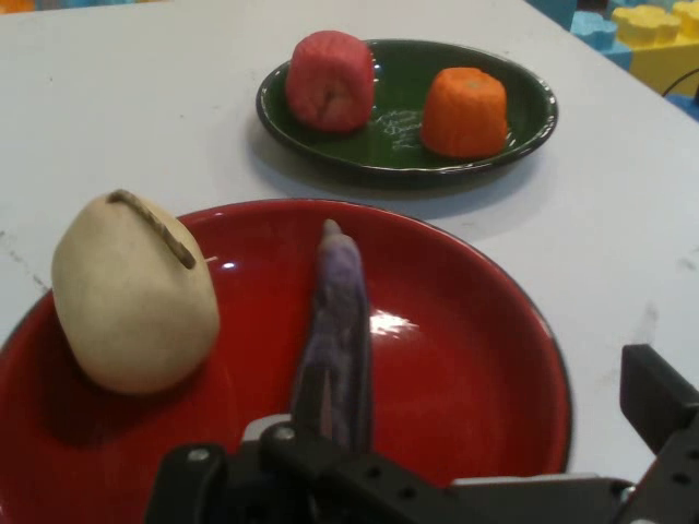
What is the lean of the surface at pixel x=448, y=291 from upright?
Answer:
approximately 41 deg
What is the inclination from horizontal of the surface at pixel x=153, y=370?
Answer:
approximately 87 deg
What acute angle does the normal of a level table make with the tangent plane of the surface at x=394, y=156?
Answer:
approximately 89 deg
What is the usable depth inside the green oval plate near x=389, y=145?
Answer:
approximately 3.1 centimetres
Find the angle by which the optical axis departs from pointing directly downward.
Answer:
approximately 51 deg
